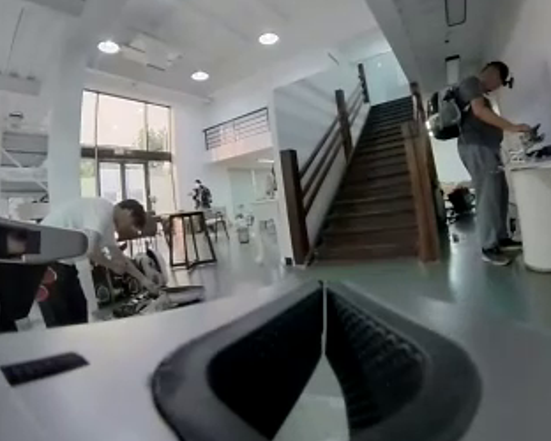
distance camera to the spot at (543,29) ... 95 centimetres
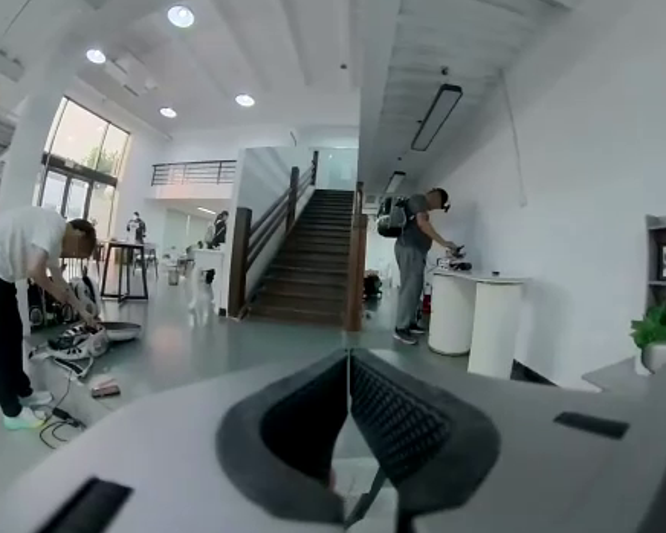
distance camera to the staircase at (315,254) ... 381 centimetres
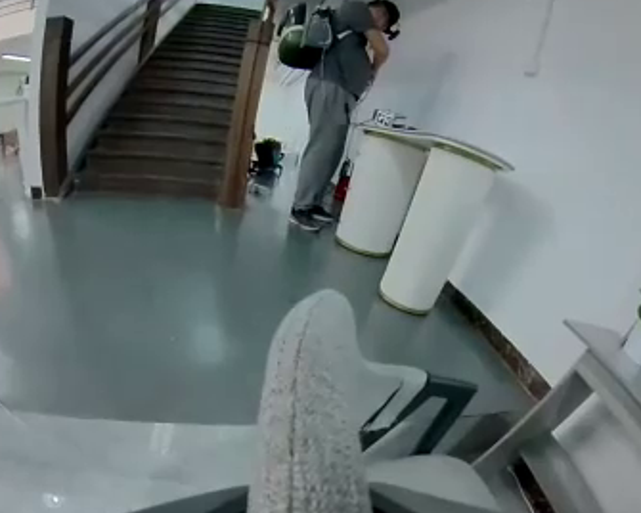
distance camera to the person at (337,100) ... 185 centimetres
